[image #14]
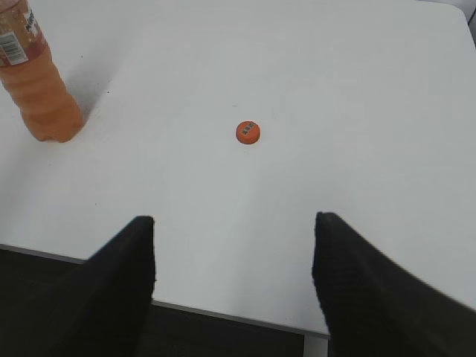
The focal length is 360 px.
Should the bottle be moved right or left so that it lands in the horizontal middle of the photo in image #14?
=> Right.
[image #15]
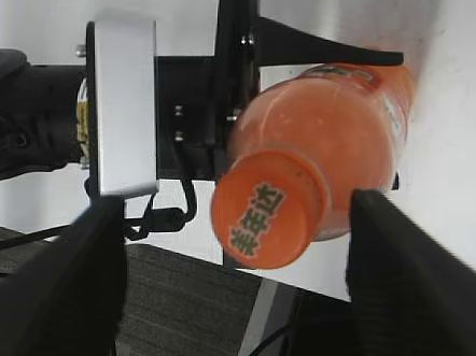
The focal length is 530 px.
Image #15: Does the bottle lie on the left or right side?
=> Right.
